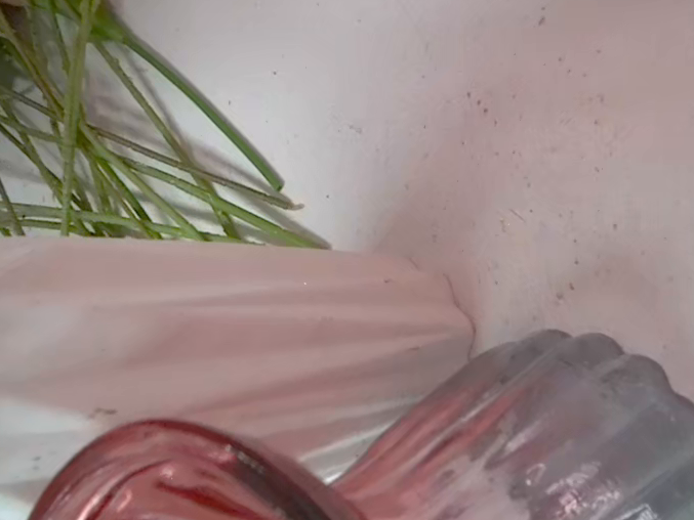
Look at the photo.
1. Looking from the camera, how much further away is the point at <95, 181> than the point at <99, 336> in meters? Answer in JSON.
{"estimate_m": 0.287}
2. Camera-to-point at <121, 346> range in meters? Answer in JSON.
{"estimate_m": 0.167}
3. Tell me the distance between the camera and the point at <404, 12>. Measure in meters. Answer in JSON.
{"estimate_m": 0.335}
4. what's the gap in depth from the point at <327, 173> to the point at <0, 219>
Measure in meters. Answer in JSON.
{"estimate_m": 0.179}
